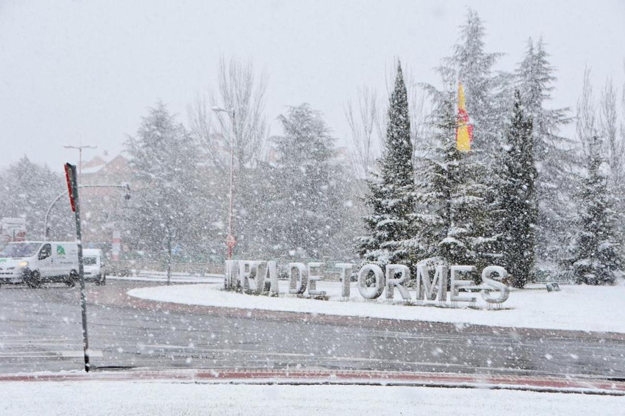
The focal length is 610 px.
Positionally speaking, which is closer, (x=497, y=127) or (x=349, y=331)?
(x=349, y=331)

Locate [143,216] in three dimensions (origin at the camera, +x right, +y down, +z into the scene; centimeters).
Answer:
(-1389, 68, 4994)

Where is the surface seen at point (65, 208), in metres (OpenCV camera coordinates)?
(-26.71, 0.00, 65.69)

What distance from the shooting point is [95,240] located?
67688 mm

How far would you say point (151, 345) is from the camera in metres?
10.8

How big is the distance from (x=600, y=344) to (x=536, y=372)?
15.3 feet

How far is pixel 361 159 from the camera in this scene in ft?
144

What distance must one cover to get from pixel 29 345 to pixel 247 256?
37366 mm

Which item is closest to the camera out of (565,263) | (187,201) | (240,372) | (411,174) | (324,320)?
(240,372)

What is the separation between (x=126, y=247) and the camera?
5125 cm

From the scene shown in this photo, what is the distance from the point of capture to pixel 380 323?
15641mm

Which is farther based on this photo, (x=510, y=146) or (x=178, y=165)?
(x=178, y=165)

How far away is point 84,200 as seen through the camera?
246 ft

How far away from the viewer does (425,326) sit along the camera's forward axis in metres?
15.2

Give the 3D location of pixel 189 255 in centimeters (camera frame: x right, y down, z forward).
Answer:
(-1032, 403, 5116)

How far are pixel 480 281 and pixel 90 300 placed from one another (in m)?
16.0

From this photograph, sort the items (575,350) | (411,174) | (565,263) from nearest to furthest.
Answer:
(575,350) < (411,174) < (565,263)

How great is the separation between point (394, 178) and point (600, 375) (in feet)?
70.2

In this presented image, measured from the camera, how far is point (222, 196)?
51250 mm

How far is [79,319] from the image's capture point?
49.2 ft

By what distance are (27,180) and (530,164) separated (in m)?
57.9

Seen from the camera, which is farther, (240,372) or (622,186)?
(622,186)

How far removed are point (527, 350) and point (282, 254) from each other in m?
35.5
